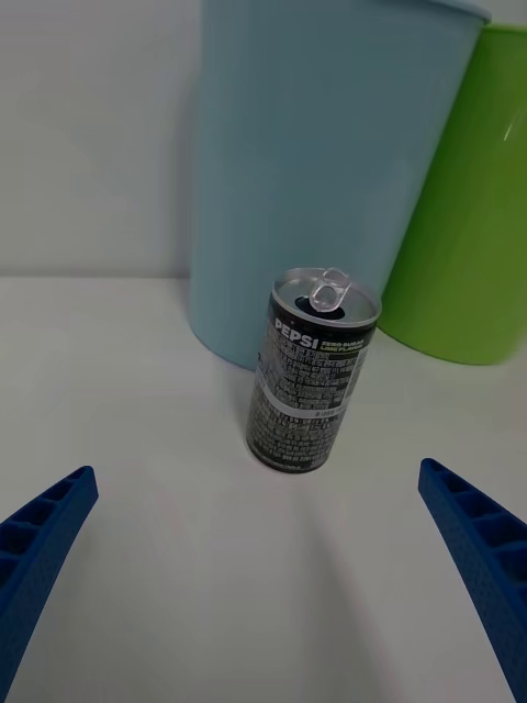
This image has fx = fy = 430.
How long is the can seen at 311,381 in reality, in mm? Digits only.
113

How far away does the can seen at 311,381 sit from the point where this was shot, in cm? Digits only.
20.1

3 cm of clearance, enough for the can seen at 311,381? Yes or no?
no

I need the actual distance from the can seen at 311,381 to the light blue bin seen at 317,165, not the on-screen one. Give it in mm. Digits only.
117

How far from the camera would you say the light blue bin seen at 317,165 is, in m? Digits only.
0.229

